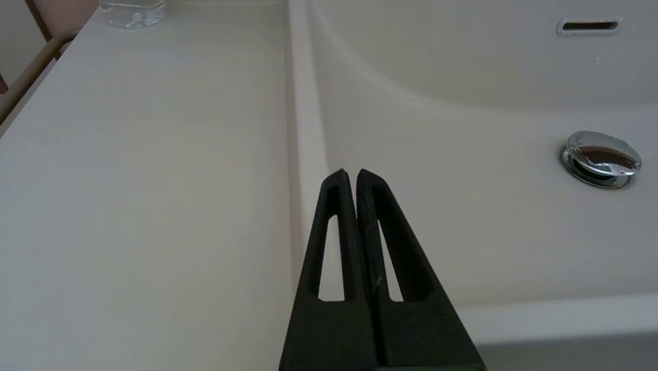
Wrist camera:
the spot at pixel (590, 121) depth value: 44.0 cm.
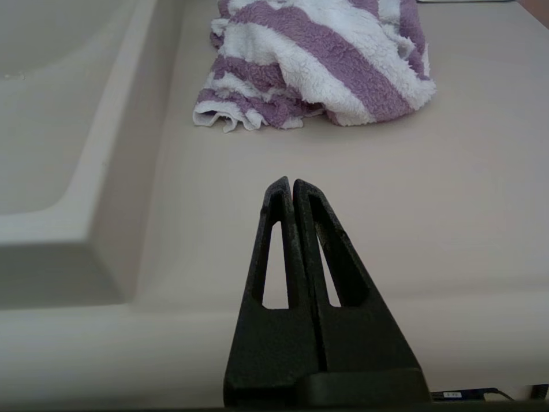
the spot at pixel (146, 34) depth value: 26.0 cm.
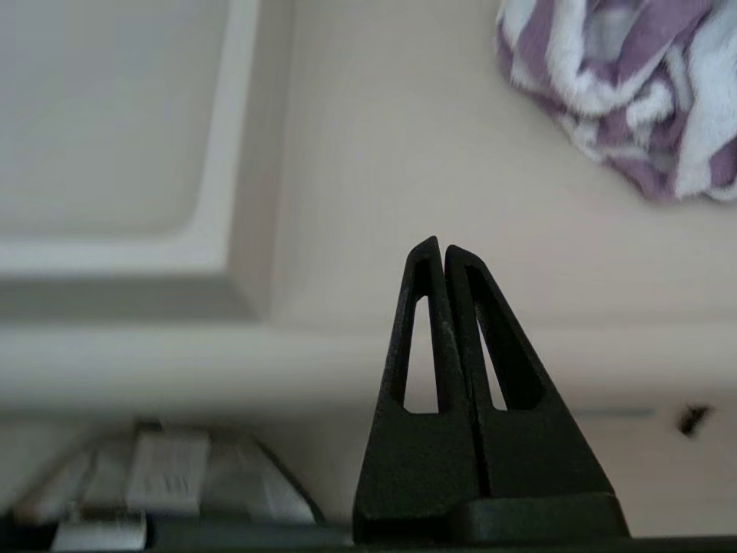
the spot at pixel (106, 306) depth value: 23.9 cm.
